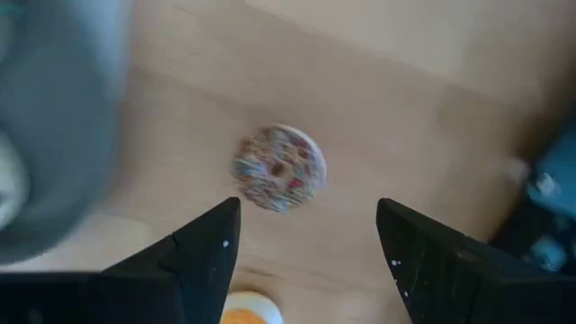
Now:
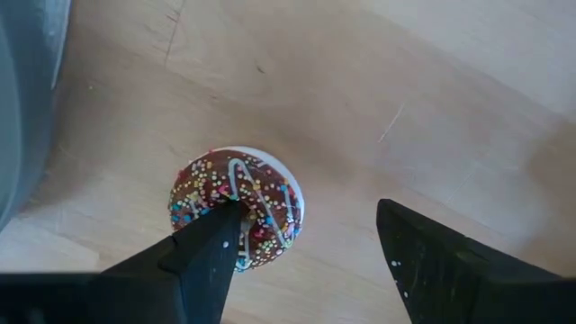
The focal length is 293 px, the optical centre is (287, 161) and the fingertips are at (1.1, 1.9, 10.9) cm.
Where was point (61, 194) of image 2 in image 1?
[121, 186]
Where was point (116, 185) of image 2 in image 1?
[161, 173]
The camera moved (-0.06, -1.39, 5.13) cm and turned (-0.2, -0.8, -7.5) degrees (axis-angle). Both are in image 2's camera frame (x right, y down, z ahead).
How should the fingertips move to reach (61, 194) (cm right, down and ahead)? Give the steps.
Same point in image 1: (121, 186)
Lens distortion: small
With the camera's turn undone = (121, 186) rotated by (0.2, 0.8, 7.5) degrees = (125, 163)
Shift in x = 125 − 61 = 64 px
Pixels from centre = 125 − 287 = -162 px
Depth = (focal length × move right − pixels from centre × move ahead) / shift = (293 × (-0.06) − (-162) × 5.13) / 64 = (-17.58 − (-831.06)) / 64 = 813.48 / 64 = 12.7 cm
Right of the camera = (x − centre x) × depth / focal length = (61 − 287) × 12.7 / 293 = -9.8 cm
Down from the camera = (y − centre y) × depth / focal length = (194 − 161) × 12.7 / 293 = 1.4 cm
Offset = (right, down, depth) − fingertips = (-9.8, 1.4, 12.7) − (1.1, 1.9, 10.9) = (-10.9, -0.5, 1.8) cm
Between the fingers? no
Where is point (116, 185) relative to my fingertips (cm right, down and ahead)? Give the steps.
Same point in image 1: (161, 173)
Lens distortion: small
With the camera's turn undone = (161, 173) rotated by (0.2, 0.8, 7.5) degrees = (165, 156)
Shift in x = 165 − 116 = 49 px
Pixels from centre = 165 − 287 = -122 px
Depth = (focal length × move right − pixels from centre × move ahead) / shift = (293 × (-0.06) − (-122) × 5.13) / 49 = (-17.58 − (-625.86)) / 49 = 608.28 / 49 = 12.4 cm
Right of the camera = (x − centre x) × depth / focal length = (116 − 287) × 12.4 / 293 = -7.2 cm
Down from the camera = (y − centre y) × depth / focal length = (185 − 161) × 12.4 / 293 = 1.0 cm
Offset = (right, down, depth) − fingertips = (-7.2, 1.0, 12.4) − (1.1, 1.9, 10.9) = (-8.3, -0.9, 1.5) cm
Between the fingers? no
